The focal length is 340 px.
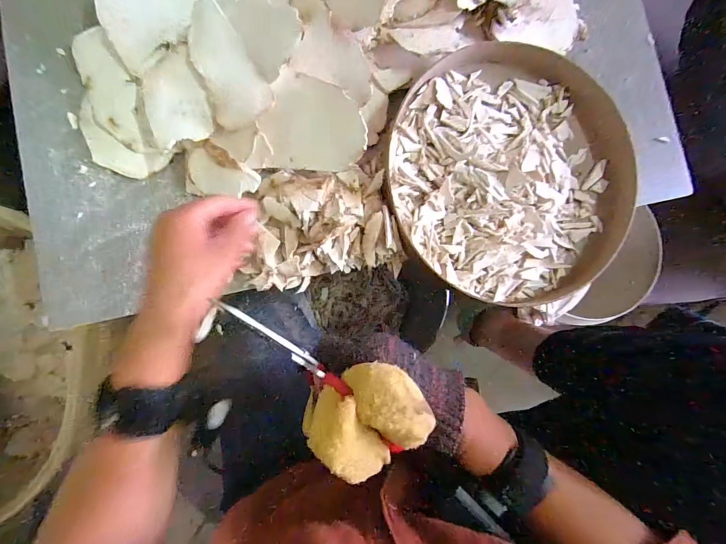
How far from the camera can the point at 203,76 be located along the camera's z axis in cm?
34.4

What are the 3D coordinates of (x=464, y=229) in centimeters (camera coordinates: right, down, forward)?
(12.1, -5.1, 40.6)

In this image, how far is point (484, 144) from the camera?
398 millimetres

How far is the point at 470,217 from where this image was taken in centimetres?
40.5

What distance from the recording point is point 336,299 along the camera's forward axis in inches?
33.45

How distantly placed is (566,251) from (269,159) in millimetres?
378

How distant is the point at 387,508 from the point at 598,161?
0.469 m

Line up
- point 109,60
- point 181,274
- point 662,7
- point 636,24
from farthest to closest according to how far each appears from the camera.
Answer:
point 662,7
point 636,24
point 109,60
point 181,274

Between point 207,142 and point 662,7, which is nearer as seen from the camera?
point 207,142

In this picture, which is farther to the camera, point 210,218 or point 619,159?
point 619,159

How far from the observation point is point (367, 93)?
38.2cm

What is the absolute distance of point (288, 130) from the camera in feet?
1.196

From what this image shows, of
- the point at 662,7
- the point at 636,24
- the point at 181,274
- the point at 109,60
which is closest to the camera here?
the point at 181,274

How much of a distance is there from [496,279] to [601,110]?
0.262 metres

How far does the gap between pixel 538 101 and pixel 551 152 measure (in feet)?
0.261

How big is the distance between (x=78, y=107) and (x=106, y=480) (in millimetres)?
400

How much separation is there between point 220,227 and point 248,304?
0.171m

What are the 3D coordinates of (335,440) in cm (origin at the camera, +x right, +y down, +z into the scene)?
(-1.7, 10.5, 21.0)

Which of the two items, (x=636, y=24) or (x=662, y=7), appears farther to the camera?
(x=662, y=7)

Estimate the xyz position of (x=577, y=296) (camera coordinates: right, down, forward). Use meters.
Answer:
(0.368, 0.043, 0.581)

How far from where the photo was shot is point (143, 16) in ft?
1.172

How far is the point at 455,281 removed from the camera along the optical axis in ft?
1.311

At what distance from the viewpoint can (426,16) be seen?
0.386 meters
